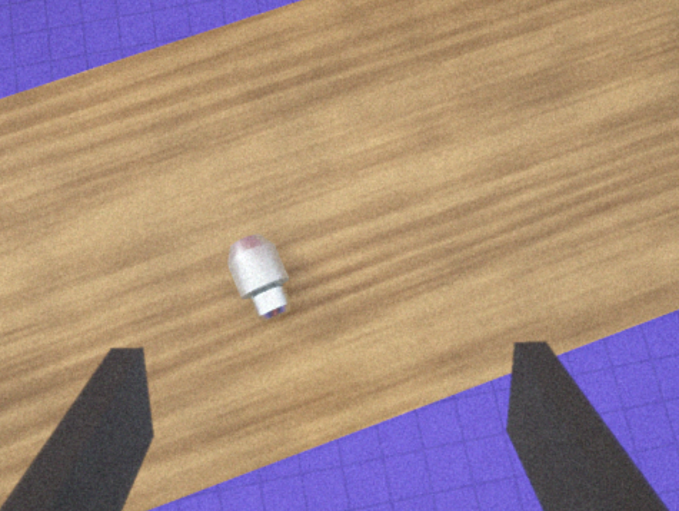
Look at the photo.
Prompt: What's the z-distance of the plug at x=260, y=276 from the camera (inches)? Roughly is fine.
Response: Estimated at 10 inches.

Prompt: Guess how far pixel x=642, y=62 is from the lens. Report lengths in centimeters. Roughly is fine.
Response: About 31 centimeters from the camera.

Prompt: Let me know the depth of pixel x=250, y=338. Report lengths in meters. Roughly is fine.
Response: 0.28 meters.

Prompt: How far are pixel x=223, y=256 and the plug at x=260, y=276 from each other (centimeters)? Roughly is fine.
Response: ~4 centimeters

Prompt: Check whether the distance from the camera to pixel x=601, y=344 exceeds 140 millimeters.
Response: Yes.

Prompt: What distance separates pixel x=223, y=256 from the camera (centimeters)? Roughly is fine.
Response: Depth: 29 centimeters.

